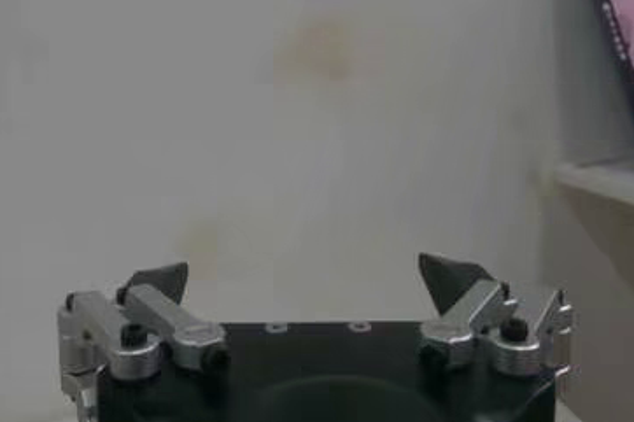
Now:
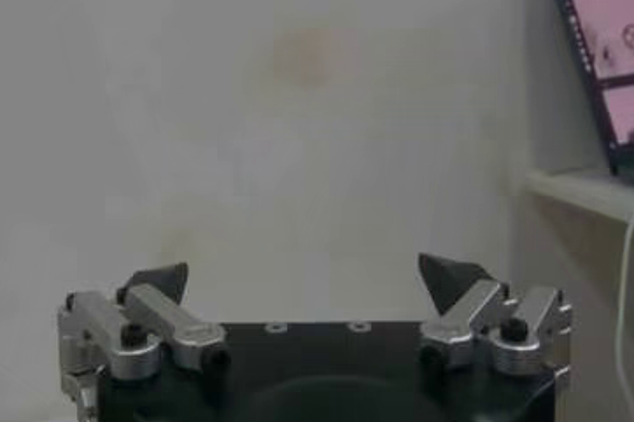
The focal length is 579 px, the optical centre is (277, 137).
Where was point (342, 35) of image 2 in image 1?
[367, 26]
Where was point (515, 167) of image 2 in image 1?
[546, 159]
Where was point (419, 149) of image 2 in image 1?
[447, 142]
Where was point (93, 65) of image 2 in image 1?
[115, 59]
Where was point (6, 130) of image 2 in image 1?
[27, 126]
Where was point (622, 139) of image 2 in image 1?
out of view
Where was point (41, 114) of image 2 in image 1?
[62, 109]
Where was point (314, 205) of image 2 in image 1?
[340, 200]
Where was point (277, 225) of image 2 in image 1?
[302, 220]
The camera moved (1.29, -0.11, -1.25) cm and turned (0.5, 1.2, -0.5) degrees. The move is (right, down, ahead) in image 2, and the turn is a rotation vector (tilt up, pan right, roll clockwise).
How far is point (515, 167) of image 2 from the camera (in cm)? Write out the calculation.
Same point in image 1: (546, 159)
Lens distortion: small
Without the rotation = (546, 159) rotated by (-0.5, -1.2, 0.5) degrees = (531, 166)
Shift in x = 531 - 515 = 16 px
Pixels from centre = 531 - 277 = 254 px
Depth = (focal length · move right - pixels from centre · move ahead) / shift = (579 · 1.29 - 254 · (-1.25)) / 16 = (746.91 - (-317.5)) / 16 = 1064.41 / 16 = 66.5 cm
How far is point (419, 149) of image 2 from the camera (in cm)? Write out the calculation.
Same point in image 1: (447, 142)
Lens distortion: small
Without the rotation = (447, 142) rotated by (-0.5, -1.2, 0.5) degrees = (434, 148)
Shift in x = 434 - 419 = 15 px
Pixels from centre = 434 - 277 = 157 px
Depth = (focal length · move right - pixels from centre · move ahead) / shift = (579 · 1.29 - 157 · (-1.25)) / 15 = (746.91 - (-196.25)) / 15 = 943.16 / 15 = 62.9 cm
